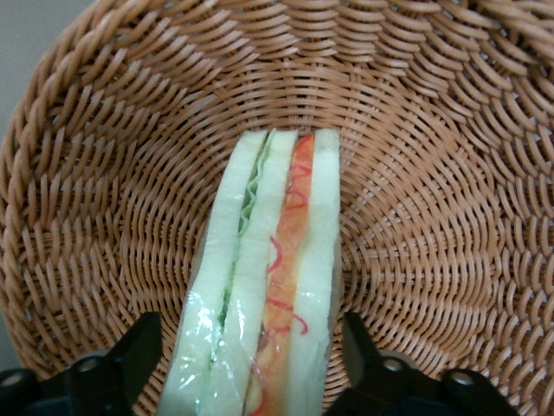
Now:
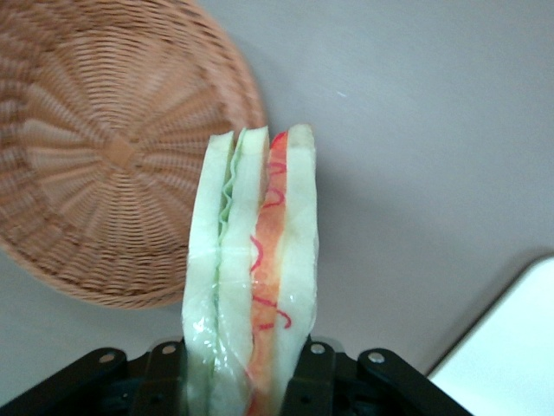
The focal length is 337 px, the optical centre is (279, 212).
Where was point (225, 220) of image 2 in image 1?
moved
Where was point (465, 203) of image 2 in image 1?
out of view
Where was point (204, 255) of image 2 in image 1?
moved
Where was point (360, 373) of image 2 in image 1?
on the gripper
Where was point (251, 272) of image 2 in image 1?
moved
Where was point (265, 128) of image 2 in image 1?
moved
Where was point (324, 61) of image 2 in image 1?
out of view
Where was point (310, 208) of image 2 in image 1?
moved
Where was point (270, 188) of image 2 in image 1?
moved
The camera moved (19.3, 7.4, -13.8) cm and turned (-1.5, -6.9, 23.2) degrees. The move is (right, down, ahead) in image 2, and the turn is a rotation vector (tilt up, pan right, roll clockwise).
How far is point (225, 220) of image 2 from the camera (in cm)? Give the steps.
In image 1: it moved, so can't triangulate
Depth ≈ 12.8 cm
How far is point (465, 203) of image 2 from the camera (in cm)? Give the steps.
In image 1: out of view, so can't triangulate
Depth ≈ 31.6 cm
